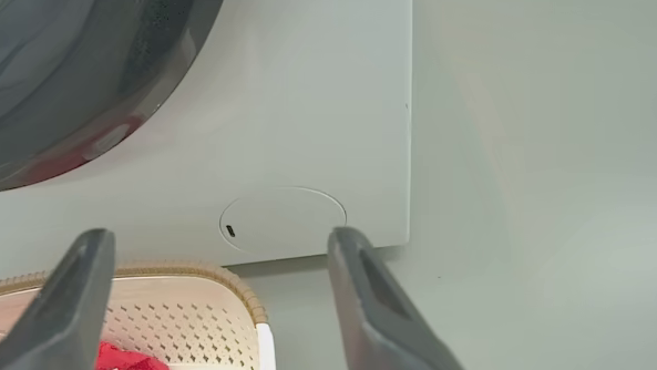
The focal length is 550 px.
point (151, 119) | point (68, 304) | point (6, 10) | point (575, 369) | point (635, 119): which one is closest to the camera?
point (68, 304)

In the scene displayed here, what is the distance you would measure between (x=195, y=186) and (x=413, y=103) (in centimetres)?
35.7

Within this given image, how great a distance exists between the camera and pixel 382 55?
0.357 m

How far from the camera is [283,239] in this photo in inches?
19.50

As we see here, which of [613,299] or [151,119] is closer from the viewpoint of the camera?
[151,119]

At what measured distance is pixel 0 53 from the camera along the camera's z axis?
30.1 centimetres

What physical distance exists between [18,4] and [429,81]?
52.8cm

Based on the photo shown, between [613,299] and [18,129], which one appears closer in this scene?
[18,129]

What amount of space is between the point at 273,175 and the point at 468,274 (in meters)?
0.222

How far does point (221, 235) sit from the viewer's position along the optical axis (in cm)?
48.0

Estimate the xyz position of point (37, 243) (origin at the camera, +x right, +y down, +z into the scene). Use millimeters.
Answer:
(-266, 52, 463)

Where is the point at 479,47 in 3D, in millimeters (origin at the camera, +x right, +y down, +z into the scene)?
(190, -176, 756)

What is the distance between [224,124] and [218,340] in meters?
0.185

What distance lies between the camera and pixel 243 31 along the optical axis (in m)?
0.331

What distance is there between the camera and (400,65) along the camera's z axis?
0.366 meters

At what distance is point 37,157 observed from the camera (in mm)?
342

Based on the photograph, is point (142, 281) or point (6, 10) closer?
point (6, 10)

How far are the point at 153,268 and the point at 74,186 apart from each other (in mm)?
98

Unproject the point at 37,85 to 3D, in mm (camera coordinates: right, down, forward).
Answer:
(-174, -61, 310)

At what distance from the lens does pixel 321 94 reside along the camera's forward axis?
0.375 metres

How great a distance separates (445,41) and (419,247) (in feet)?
1.103

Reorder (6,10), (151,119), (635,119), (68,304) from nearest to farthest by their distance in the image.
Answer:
1. (68,304)
2. (6,10)
3. (151,119)
4. (635,119)

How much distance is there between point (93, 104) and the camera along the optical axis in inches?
12.60
